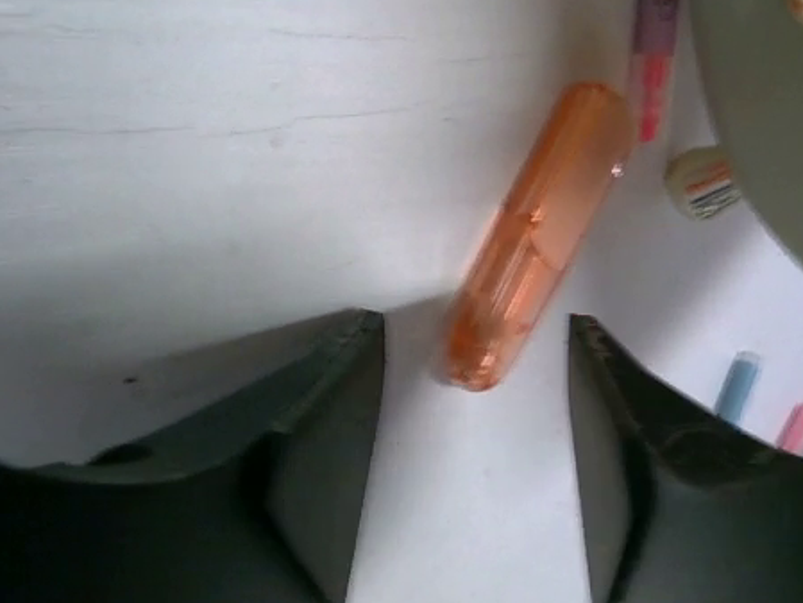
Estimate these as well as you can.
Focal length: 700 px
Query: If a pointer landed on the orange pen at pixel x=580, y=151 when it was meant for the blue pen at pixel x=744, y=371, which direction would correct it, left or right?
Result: right
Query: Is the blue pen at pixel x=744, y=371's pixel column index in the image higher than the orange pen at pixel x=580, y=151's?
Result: yes
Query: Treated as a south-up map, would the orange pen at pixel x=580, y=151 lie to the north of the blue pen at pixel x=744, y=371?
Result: no
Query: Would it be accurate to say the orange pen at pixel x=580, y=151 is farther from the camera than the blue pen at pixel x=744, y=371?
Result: no
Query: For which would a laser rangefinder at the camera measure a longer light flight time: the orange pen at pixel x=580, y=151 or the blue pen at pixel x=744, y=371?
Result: the blue pen
